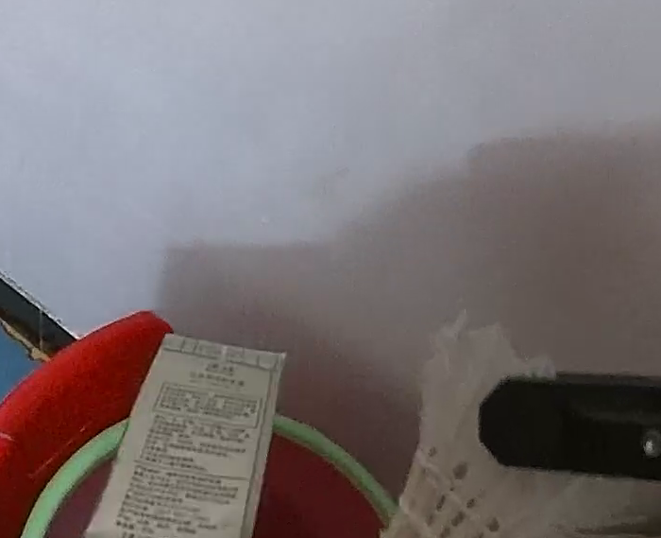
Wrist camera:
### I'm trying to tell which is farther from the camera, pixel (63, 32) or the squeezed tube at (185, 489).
pixel (63, 32)

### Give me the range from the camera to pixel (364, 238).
0.385 meters

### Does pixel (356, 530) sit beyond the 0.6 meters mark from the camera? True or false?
false

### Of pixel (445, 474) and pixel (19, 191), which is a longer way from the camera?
pixel (19, 191)

